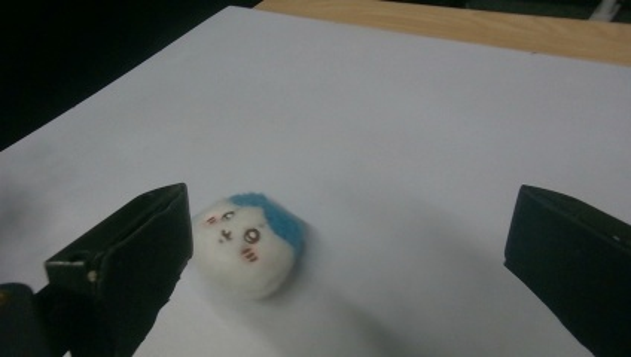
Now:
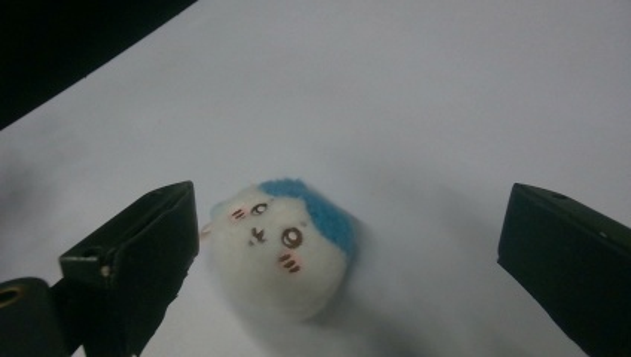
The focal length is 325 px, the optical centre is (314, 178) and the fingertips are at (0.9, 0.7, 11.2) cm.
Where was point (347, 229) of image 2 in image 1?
[295, 230]
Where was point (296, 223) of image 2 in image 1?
[256, 225]
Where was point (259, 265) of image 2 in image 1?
[227, 257]
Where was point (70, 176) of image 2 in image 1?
[63, 196]
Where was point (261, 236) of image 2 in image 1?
[229, 235]
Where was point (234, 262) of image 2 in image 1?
[207, 255]
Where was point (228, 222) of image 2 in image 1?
[203, 226]
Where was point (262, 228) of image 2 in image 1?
[229, 229]
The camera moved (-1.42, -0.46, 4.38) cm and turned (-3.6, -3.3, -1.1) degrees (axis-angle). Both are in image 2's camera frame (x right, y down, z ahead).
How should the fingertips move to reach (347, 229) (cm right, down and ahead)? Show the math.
Same point in image 1: (295, 230)
Lens distortion: small
With the camera's turn undone = (295, 230) rotated by (3.6, 3.3, 1.1) degrees = (313, 209)
Shift in x = 313 - 347 = -34 px
Pixels from centre = 313 - 314 = -1 px
Depth = (focal length × move right - pixels from centre × move ahead) / shift = (325 × (-1.42) - (-1) × 4.38) / (-34) = (-461.5 - (-4.38)) / (-34) = -457.12 / (-34) = 13.4 cm
Right of the camera = (x - centre x) × depth / focal length = (347 - 314) × 13.4 / 325 = 1.4 cm
Down from the camera = (y - centre y) × depth / focal length = (229 - 178) × 13.4 / 325 = 2.1 cm
Offset = (right, down, depth) - fingertips = (1.4, 2.1, 13.4) - (0.9, 0.7, 11.2) = (0.5, 1.4, 2.2) cm
Between the fingers? no
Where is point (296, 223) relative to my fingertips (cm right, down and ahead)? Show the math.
Same point in image 1: (256, 225)
Lens distortion: small
With the camera's turn undone = (256, 225) rotated by (3.6, 3.3, 1.1) degrees = (275, 203)
Shift in x = 275 - 296 = -21 px
Pixels from centre = 275 - 314 = -39 px
Depth = (focal length × move right - pixels from centre × move ahead) / shift = (325 × (-1.42) - (-39) × 4.38) / (-21) = (-461.5 - (-170.82)) / (-21) = -290.68 / (-21) = 13.8 cm
Right of the camera = (x - centre x) × depth / focal length = (296 - 314) × 13.8 / 325 = -0.8 cm
Down from the camera = (y - centre y) × depth / focal length = (223 - 178) × 13.8 / 325 = 1.9 cm
Offset = (right, down, depth) - fingertips = (-0.8, 1.9, 13.8) - (0.9, 0.7, 11.2) = (-1.7, 1.2, 2.6) cm
Between the fingers? no
